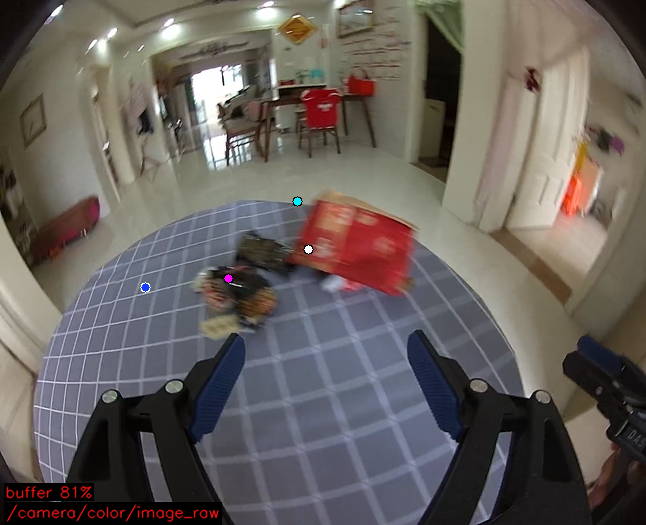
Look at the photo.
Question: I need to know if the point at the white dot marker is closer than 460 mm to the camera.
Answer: Yep

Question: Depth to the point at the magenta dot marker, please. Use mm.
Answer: About 234 mm

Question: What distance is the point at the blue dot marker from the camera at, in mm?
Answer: About 253 mm

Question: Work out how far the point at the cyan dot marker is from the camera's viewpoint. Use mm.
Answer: About 1857 mm

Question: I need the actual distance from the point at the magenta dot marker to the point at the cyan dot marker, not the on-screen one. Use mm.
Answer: About 1713 mm

